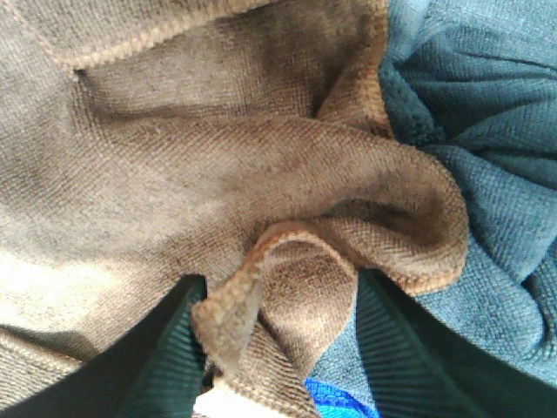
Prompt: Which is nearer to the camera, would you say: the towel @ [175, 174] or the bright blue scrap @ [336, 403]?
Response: towel

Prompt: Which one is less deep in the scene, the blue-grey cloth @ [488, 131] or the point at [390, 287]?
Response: point at [390, 287]

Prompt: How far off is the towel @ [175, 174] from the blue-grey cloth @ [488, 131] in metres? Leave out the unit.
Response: 0.097

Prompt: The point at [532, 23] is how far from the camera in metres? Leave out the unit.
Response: 0.141

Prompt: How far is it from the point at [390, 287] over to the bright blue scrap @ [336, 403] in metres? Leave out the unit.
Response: 0.091

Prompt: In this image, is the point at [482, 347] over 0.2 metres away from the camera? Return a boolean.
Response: False

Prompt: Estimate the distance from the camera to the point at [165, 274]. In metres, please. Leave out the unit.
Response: 0.152

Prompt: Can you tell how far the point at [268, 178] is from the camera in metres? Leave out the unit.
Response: 0.126

